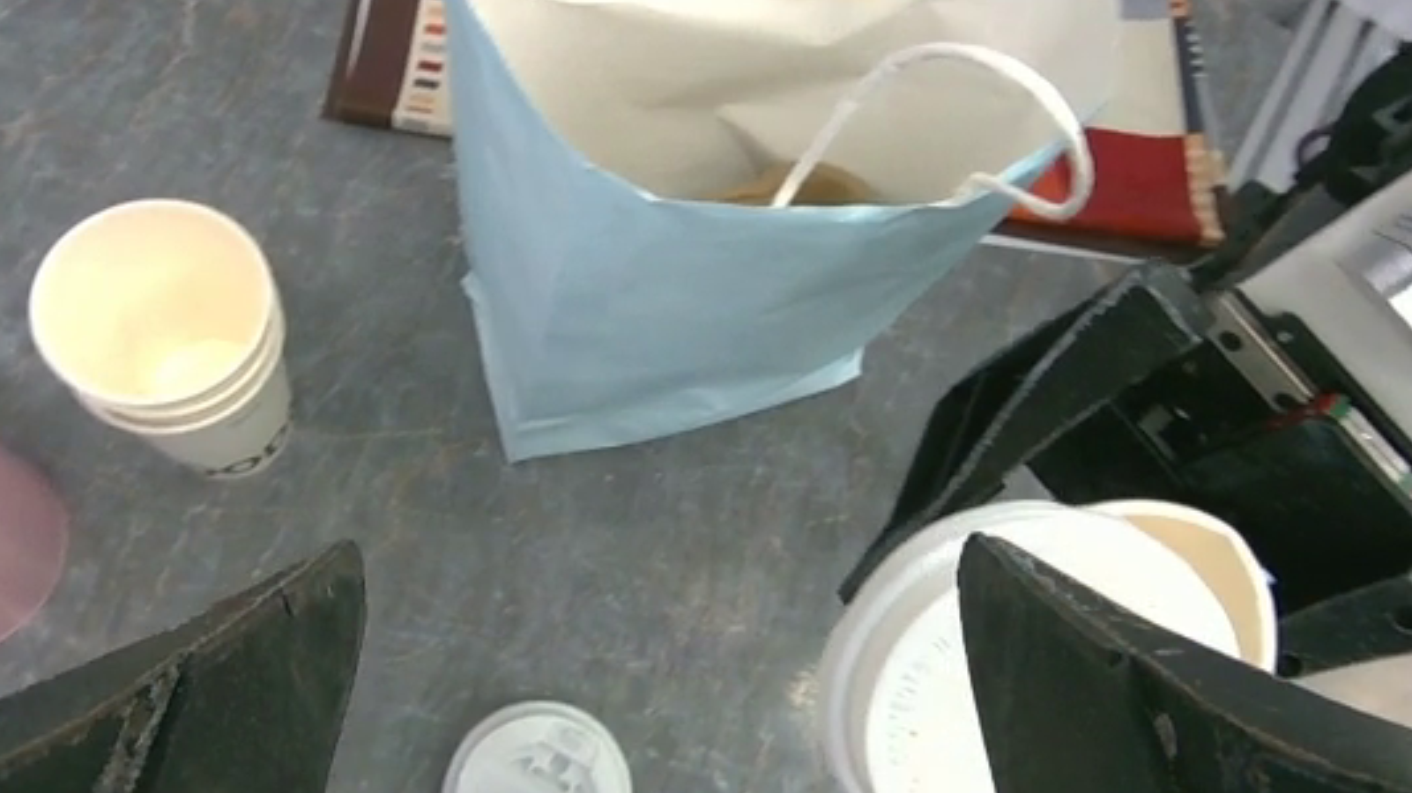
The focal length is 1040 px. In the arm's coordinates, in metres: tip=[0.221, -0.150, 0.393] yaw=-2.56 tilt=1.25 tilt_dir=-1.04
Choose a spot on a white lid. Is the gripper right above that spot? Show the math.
White lid: pixel (538, 781)
Spot straight below the gripper: (570, 747)
Offset right in the image: about -0.015 m
Offset up in the image: about -0.015 m
Image right, in the arm's axes = (cos(yaw), sin(yaw)) = (cos(-2.56), sin(-2.56)) = (-0.836, -0.549)
Image up, in the arm's axes = (-sin(yaw), cos(yaw)) = (0.549, -0.836)
Move = offset right * image right + offset up * image up = -0.015 * (-0.836, -0.549) + (-0.015) * (0.549, -0.836) = (0.004, 0.021) m
Goal = tip + move = (0.221, -0.150) + (0.004, 0.021) = (0.225, -0.129) m
Distance to move = sqrt(0.004^2 + 0.021^2) = 0.021 m
Lined up (within 0.02 m)? 0.021 >= 0.02, so no
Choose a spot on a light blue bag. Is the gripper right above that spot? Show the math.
Light blue bag: pixel (643, 313)
Spot straight below the gripper: (570, 747)
Offset right in the image: about 0.018 m
Offset up in the image: about 0.142 m
Image right, in the arm's axes = (cos(yaw), sin(yaw)) = (cos(-2.56), sin(-2.56)) = (-0.836, -0.549)
Image up, in the arm's axes = (-sin(yaw), cos(yaw)) = (0.549, -0.836)
Move = offset right * image right + offset up * image up = 0.018 * (-0.836, -0.549) + 0.142 * (0.549, -0.836) = (0.063, -0.129) m
Goal = tip + move = (0.221, -0.150) + (0.063, -0.129) = (0.284, -0.279) m
Distance to move = sqrt(0.063^2 + (-0.129)^2) = 0.144 m
Lined up (within 0.02 m)? 0.144 >= 0.02, so no
